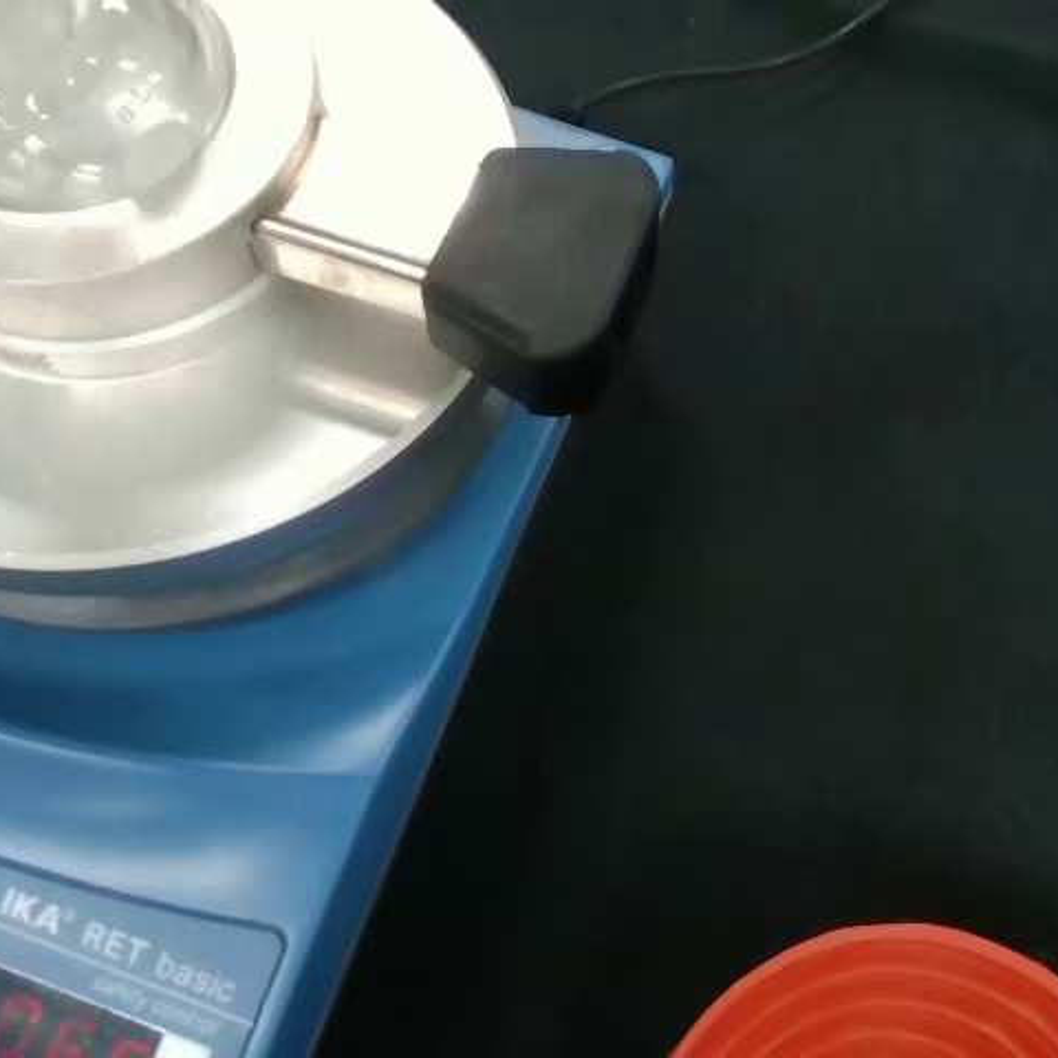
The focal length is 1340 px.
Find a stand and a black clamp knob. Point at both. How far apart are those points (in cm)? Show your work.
Stand: pixel (902, 1003), depth: about 24.0 cm
Black clamp knob: pixel (545, 274), depth: about 20.2 cm
Offset in the image plane: about 13.6 cm
Depth offset = 24.0 - 20.2 = 3.8 cm
Total distance = sqrt(offset in the image plane^2 + depth offset^2) = sqrt(13.6^2 + 3.8^2) = 14.1 cm
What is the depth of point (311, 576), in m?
0.24
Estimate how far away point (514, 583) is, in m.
0.31
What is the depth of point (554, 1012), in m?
0.27
